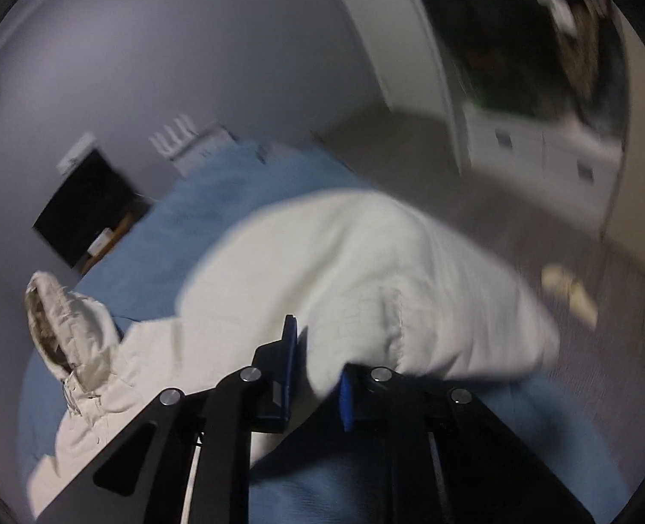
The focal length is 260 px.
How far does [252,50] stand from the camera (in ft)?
3.961

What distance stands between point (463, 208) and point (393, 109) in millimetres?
1323

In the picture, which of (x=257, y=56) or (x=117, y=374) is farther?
(x=257, y=56)

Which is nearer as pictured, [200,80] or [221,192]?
[221,192]

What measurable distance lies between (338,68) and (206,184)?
1.566 meters

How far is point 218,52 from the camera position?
1.119 metres

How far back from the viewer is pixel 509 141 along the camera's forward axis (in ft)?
2.769

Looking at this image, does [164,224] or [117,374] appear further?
[164,224]

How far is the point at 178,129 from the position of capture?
4.127 ft

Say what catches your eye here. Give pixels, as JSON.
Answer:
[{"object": "hood", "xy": [63, 323]}, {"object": "light slipper", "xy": [569, 289]}]

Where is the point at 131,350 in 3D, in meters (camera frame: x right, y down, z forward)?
(-0.295, 0.138, 0.316)

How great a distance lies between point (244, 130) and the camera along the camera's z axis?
1451mm

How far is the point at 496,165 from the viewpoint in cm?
99.1

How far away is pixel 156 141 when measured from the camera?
48.27 inches

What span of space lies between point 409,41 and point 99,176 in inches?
79.49

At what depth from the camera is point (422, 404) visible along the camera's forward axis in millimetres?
62

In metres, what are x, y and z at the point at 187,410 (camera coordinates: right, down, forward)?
(-0.040, 0.044, 0.062)

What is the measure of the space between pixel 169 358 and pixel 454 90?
51.31 inches
